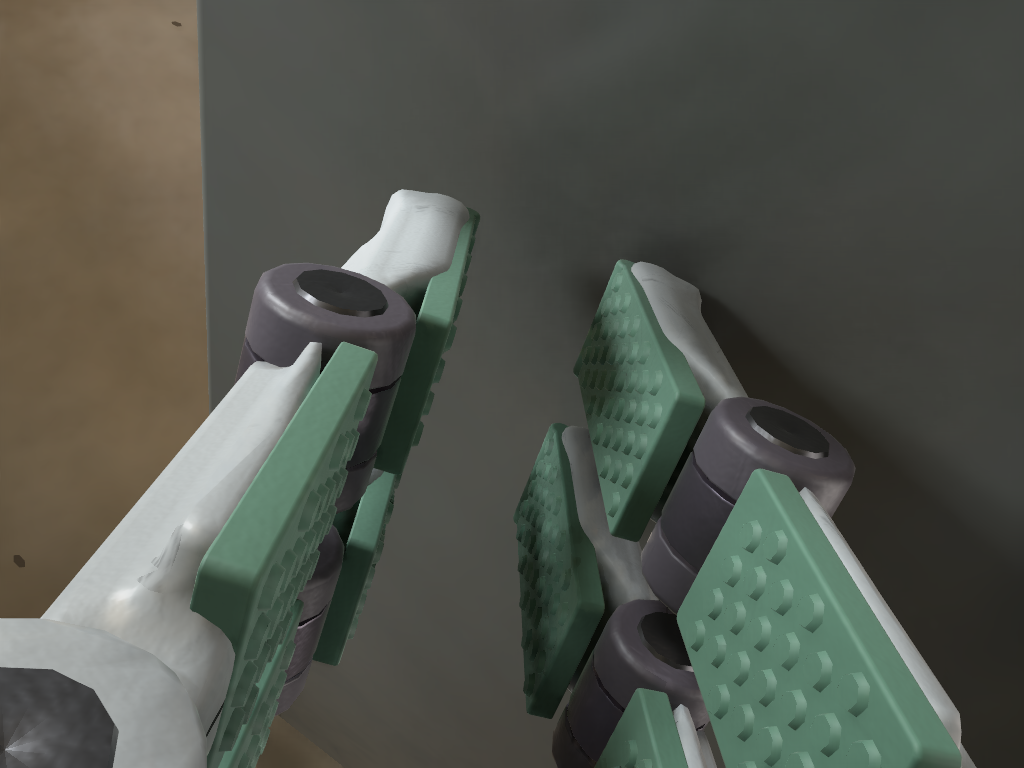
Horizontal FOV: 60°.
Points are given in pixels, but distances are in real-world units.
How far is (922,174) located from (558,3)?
51 millimetres

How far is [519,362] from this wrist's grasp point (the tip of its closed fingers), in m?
0.05

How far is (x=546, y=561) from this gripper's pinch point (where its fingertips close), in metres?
0.02

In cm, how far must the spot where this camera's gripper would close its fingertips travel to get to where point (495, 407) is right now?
6.2

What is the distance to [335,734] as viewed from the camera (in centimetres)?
50.1

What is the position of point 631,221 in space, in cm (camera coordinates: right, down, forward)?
(1.8, -2.5, 13.6)

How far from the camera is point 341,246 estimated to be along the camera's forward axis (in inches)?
7.17

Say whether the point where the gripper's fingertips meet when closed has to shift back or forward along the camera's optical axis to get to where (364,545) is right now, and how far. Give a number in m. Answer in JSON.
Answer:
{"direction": "back", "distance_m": 0.025}

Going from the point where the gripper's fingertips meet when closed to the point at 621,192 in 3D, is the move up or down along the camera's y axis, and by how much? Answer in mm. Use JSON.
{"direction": "up", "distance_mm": 35}

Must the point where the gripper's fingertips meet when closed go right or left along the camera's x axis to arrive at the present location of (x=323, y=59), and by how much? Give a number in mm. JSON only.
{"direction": "left", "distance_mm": 29}

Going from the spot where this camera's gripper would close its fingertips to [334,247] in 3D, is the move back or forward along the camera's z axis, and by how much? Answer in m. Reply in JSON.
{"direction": "forward", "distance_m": 0.055}

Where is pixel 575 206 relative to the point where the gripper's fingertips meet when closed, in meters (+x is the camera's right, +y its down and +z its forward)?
(0.012, -0.034, 0.011)

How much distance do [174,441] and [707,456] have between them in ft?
2.12

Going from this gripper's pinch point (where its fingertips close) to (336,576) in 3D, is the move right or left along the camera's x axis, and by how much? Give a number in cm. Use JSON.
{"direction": "left", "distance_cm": 1.7}

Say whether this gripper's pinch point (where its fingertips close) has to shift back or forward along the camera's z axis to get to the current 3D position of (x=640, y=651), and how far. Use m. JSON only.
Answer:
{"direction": "back", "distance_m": 0.027}

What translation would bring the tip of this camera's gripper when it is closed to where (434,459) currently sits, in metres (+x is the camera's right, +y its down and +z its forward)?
(-0.017, 0.012, 0.092)

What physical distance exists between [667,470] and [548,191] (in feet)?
0.19

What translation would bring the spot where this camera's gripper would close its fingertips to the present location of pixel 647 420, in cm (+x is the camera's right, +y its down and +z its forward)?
(1.8, -0.2, -2.9)

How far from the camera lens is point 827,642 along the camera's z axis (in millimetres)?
68

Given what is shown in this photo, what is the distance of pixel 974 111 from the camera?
99 millimetres
